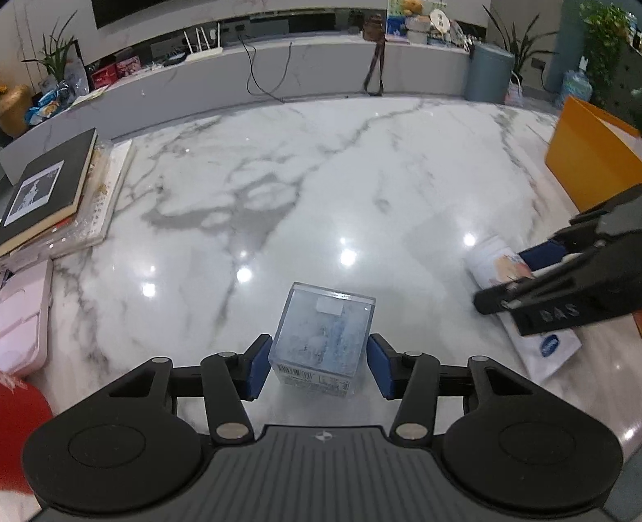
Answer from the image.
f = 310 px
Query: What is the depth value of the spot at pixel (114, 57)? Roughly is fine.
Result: 119 cm.
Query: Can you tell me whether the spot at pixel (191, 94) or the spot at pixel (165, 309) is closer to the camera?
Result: The spot at pixel (165, 309).
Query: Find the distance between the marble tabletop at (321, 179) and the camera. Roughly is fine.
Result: 30 cm.
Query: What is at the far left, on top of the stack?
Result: A black book with a picture on its cover
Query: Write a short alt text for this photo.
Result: A black robotic gripper with blue fingertips closes around a small clear plastic box on a white, grey-veined marble surface.
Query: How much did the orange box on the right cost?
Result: The photo can't show what the orange box cost.
